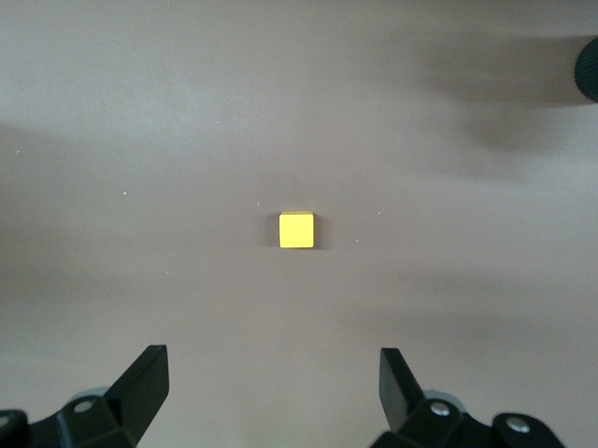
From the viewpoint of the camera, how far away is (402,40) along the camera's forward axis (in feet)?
1.739

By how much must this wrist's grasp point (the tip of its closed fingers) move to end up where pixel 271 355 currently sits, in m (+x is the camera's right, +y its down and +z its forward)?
(-0.040, 0.162, 0.454)

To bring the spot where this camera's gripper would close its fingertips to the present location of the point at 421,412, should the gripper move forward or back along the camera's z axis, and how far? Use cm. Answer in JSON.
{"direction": "back", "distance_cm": 5.9}

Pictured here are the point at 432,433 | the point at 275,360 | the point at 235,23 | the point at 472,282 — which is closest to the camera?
the point at 432,433

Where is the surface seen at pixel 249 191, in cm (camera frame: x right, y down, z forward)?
(-8.3, -5.4, 57.8)

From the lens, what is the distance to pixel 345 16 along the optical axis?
1.737 feet

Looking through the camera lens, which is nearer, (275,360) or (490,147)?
(490,147)

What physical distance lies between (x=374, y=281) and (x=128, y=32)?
54.7 cm

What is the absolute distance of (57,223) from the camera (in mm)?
603

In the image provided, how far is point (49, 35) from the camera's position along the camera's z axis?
0.557 meters

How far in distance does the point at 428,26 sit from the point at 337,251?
0.362 metres

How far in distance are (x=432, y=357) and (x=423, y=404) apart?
21.85 inches

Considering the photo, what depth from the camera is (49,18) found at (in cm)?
55.3

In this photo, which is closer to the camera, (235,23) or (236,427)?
(235,23)

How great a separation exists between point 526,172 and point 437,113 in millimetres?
164

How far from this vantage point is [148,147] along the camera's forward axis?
57.6 cm

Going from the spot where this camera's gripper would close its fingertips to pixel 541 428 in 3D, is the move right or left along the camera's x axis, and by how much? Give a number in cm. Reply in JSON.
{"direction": "right", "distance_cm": 7.5}

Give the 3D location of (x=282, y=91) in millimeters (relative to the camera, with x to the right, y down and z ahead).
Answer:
(-29, -206, 551)

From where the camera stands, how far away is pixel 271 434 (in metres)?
0.641

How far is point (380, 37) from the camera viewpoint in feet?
1.742

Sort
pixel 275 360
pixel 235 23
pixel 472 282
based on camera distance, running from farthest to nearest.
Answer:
pixel 275 360, pixel 472 282, pixel 235 23

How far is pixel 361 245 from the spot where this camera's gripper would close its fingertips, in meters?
0.431

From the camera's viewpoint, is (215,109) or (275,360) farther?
(275,360)

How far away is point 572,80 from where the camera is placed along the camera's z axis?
1.723 feet

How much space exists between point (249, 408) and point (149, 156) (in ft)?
1.522

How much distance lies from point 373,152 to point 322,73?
0.142m

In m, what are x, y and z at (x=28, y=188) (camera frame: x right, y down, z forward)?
(-0.455, -0.062, 0.597)
